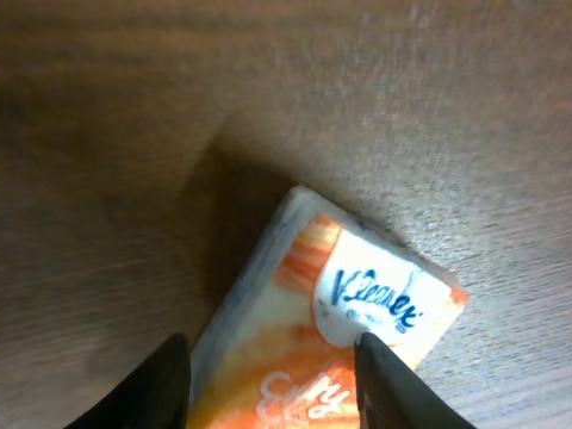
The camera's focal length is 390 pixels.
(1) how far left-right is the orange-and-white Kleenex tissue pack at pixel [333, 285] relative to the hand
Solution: Around 15 mm right.
